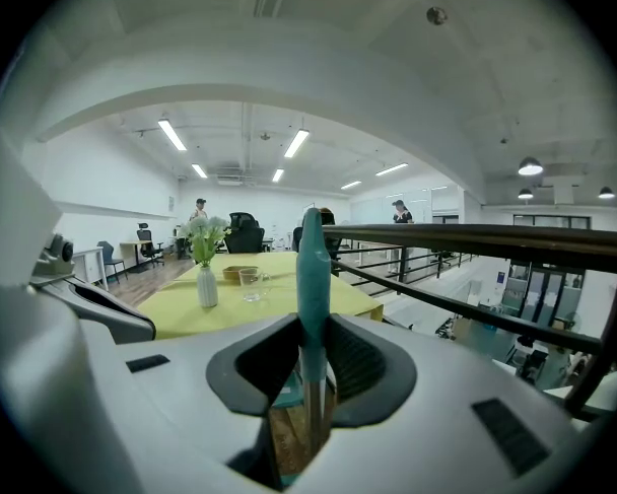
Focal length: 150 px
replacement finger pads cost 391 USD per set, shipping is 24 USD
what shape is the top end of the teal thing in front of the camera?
narrow, rounded tip
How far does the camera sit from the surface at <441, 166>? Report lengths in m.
1.97 meters.
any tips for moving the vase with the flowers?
keep it upright, grip gently
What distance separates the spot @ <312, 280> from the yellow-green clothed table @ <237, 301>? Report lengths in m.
0.48 meters.
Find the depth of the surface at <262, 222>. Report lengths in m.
5.80 meters.
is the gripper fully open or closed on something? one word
closed
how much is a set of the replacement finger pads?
A set of replacement finger pads costs 391 USD.
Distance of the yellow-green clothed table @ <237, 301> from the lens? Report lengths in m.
0.48 meters.
